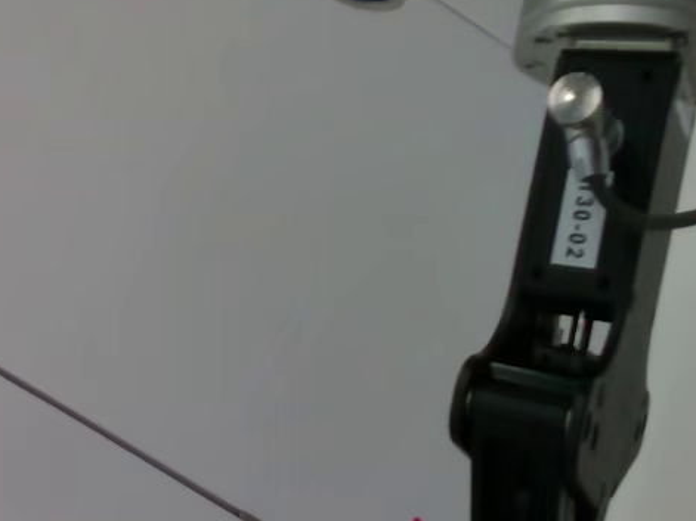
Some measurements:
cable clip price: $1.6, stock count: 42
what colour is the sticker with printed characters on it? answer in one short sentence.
the sticker is white.

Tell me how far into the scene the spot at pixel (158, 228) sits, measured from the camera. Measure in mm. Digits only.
488

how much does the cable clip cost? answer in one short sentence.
the cable clip costs $1.6.

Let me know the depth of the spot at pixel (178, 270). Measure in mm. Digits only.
482

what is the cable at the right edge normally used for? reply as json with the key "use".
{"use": "carrying power or signals"}

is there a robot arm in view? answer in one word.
yes

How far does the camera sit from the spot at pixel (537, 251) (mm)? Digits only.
185

